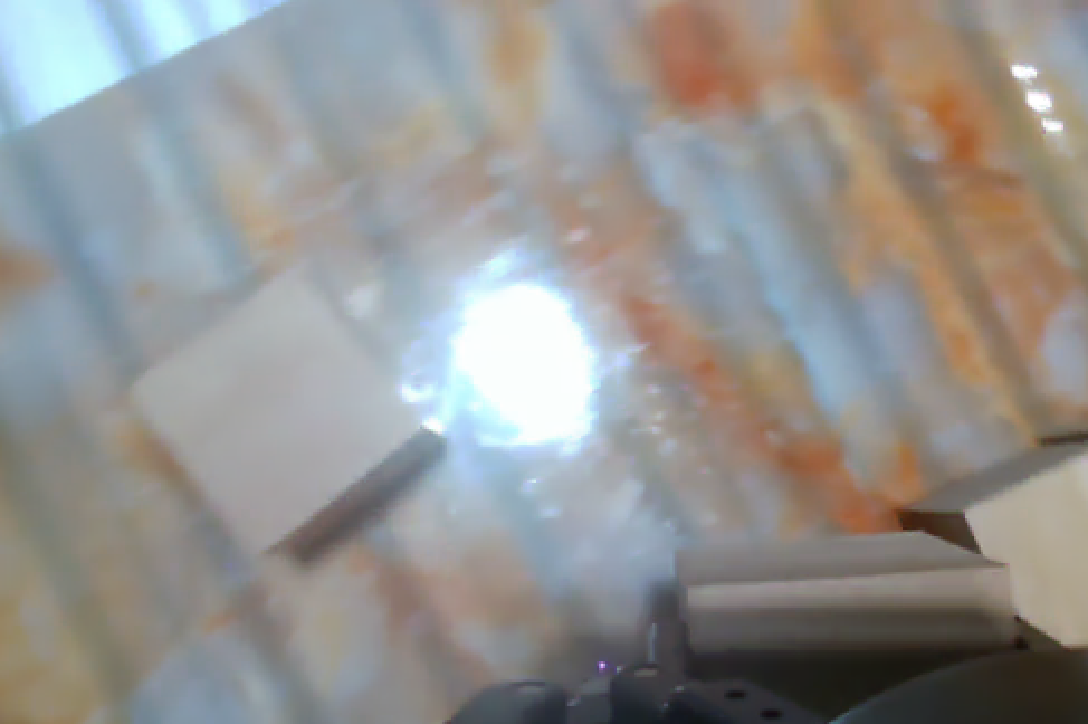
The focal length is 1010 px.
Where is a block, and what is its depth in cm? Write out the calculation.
Pixel: (282, 421)
Edge pixels: (195, 487), (370, 355)
Span in the image = √((370 − 195)² + (487 − 355)²) = 219 px
Real span ≈ 5.8 cm
Distance from the camera = focal length × real span ÷ span in the image = 1010 × 5.8 ÷ 219 = 26.7 cm
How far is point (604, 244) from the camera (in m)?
0.36
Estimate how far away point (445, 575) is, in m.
0.34
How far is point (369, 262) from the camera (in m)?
0.35
